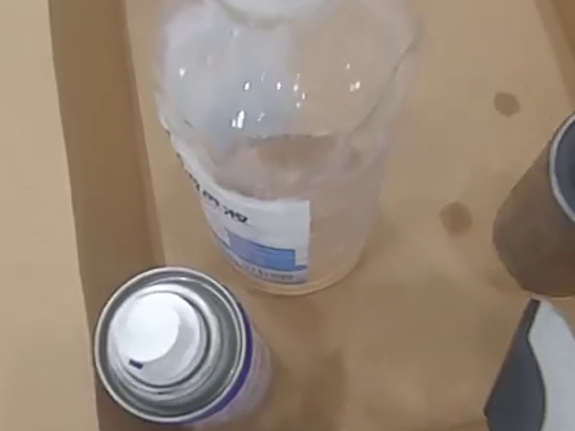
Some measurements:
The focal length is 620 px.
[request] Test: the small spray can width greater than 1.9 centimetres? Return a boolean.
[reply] true
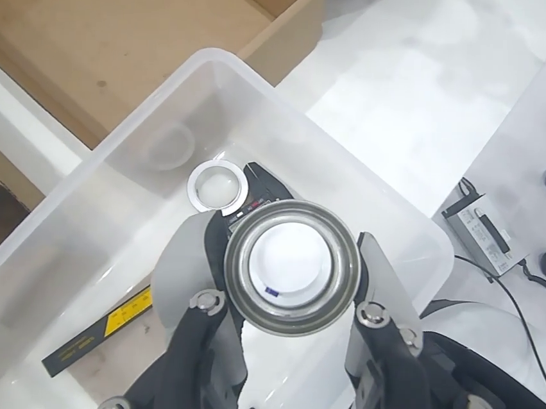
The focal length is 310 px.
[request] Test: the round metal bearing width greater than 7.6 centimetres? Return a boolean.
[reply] false
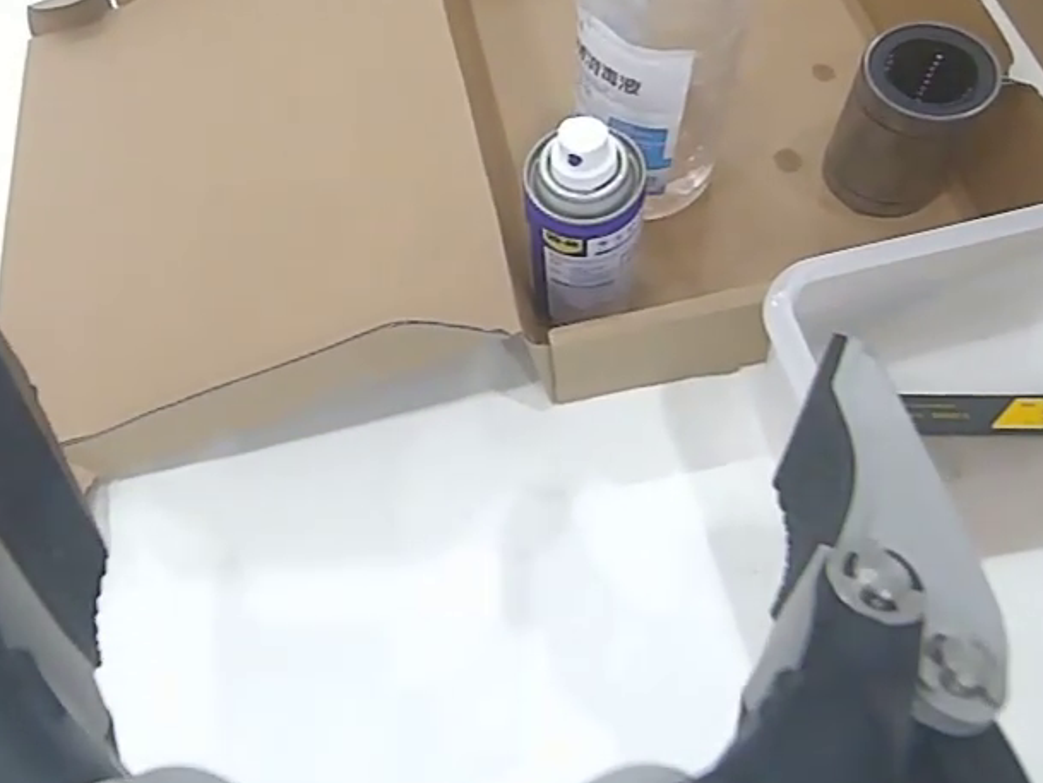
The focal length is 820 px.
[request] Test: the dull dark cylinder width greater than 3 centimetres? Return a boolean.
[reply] true
